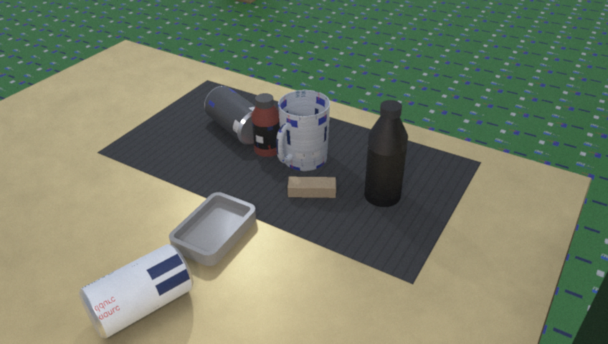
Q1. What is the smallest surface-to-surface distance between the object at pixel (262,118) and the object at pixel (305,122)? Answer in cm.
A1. 0.7

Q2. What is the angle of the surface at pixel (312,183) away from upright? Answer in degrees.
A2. 89

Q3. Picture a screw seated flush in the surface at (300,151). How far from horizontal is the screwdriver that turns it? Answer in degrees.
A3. 2

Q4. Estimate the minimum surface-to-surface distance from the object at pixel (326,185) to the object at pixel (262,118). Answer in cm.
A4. 8.9

